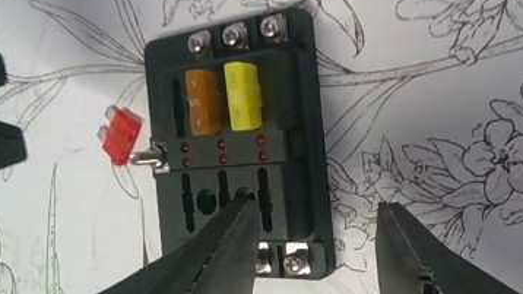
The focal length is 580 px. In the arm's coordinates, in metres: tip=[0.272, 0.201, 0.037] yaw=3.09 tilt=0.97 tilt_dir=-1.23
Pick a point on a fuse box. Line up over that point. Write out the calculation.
Fuse box: pixel (234, 87)
Spot straight below the gripper: (357, 202)
Error right in the picture ≈ -0.024 m
Error up in the picture ≈ 0.035 m
Picture right, in the arm's axes = (cos(yaw), sin(yaw)) = (cos(3.09), sin(3.09)) = (-0.999, 0.052)
Picture up, in the arm's axes = (-sin(yaw), cos(yaw)) = (-0.052, -0.999)
Move = error right · picture right + error up · picture up = -0.024 · (-0.999, 0.052) + 0.035 · (-0.052, -0.999) = (0.022, -0.036) m
Target = tip + move = (0.272, 0.201) + (0.022, -0.036) = (0.294, 0.165) m
Distance to move = √(0.022² + (-0.036)²) = 0.042 m
Lined up before moving (within 0.02 m)? 0.042 ≥ 0.02, so no
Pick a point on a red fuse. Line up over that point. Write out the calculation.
Red fuse: pixel (117, 135)
Spot straight below the gripper: (357, 202)
Error right in the picture ≈ -0.104 m
Error up in the picture ≈ 0.022 m
Picture right, in the arm's axes = (cos(yaw), sin(yaw)) = (cos(3.09), sin(3.09)) = (-0.999, 0.052)
Picture up, in the arm's axes = (-sin(yaw), cos(yaw)) = (-0.052, -0.999)
Move = error right · picture right + error up · picture up = -0.104 · (-0.999, 0.052) + 0.022 · (-0.052, -0.999) = (0.103, -0.027) m
Target = tip + move = (0.272, 0.201) + (0.103, -0.027) = (0.375, 0.174) m
Distance to move = √(0.103² + (-0.027)²) = 0.106 m
Lined up before moving (within 0.02 m)? 0.106 ≥ 0.02, so no
